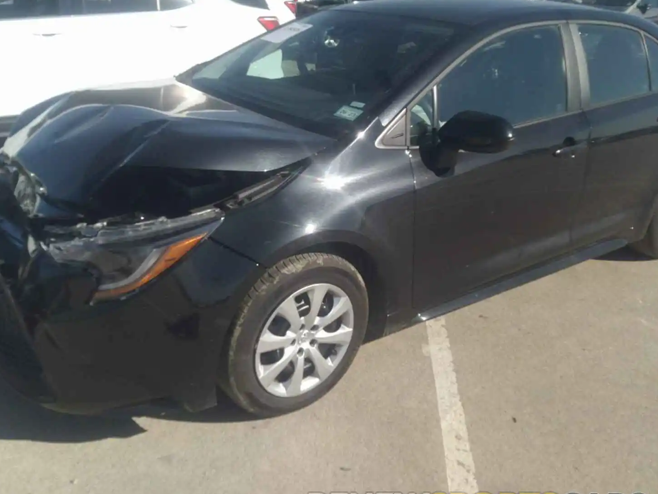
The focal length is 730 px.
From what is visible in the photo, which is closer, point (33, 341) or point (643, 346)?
point (33, 341)

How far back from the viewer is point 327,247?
297 centimetres

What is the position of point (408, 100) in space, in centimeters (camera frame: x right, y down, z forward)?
(35, -65, 320)

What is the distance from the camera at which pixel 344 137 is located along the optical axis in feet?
10.1

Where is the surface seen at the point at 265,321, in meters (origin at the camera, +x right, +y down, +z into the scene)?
(-0.25, 0.29, 2.84)

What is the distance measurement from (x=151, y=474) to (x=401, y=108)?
180cm

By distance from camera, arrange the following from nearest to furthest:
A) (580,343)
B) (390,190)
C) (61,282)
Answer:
1. (61,282)
2. (390,190)
3. (580,343)

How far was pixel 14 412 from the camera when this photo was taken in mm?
3026

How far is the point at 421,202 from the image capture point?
3212mm

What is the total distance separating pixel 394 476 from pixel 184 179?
1.39 meters

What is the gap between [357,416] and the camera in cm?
317

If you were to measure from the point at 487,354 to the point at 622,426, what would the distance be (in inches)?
28.6

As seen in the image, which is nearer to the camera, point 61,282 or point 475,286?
point 61,282

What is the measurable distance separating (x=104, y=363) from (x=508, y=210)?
6.70 ft

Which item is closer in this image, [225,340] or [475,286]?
[225,340]

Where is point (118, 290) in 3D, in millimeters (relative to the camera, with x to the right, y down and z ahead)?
(-742, 151, 2571)

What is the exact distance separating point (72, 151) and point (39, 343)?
2.70 feet

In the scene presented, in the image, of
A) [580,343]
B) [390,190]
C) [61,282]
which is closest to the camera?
[61,282]

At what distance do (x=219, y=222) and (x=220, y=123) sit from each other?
568 millimetres

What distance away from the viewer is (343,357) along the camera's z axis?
320 centimetres

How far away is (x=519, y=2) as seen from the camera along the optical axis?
4.03 m

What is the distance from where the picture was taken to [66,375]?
8.57ft

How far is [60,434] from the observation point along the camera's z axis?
2.93m
